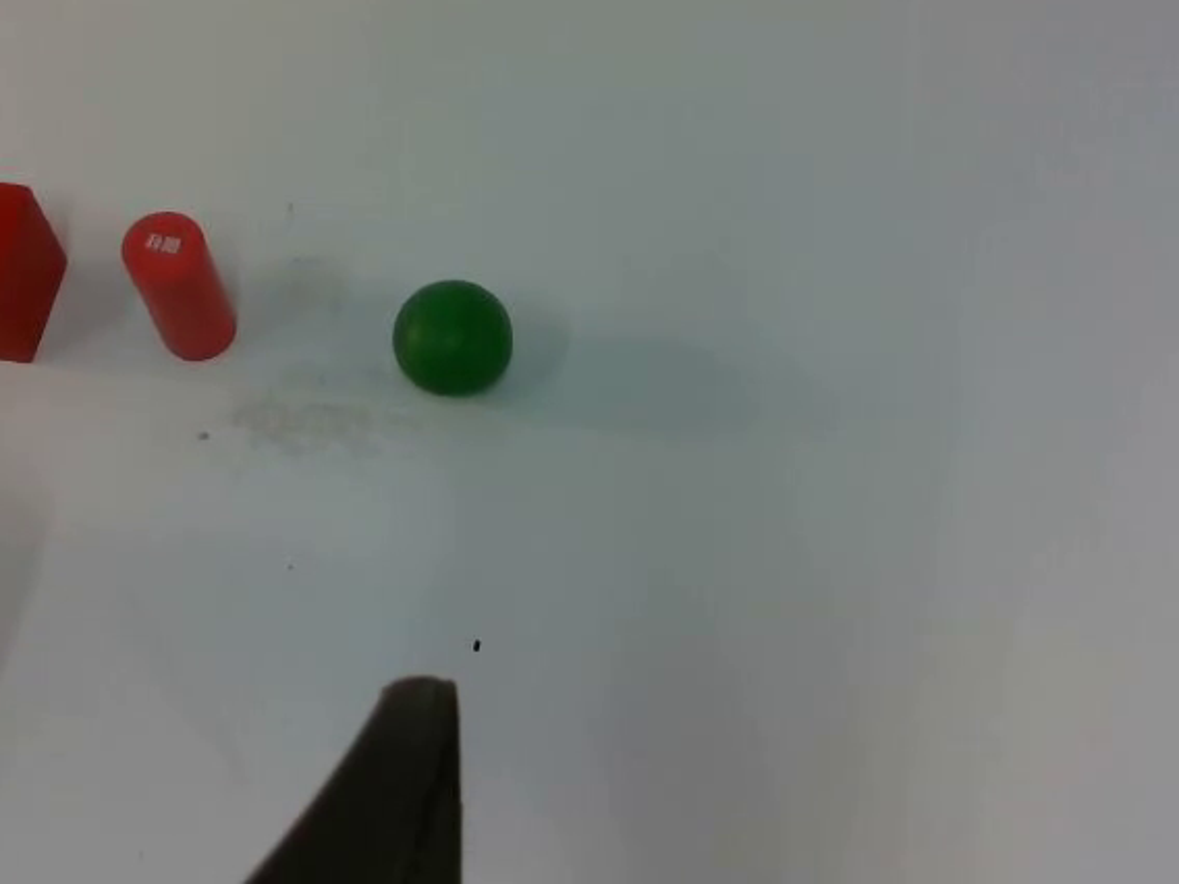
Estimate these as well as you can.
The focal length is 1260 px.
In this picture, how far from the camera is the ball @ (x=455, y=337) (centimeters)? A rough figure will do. about 46 centimeters
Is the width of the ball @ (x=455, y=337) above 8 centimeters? nope
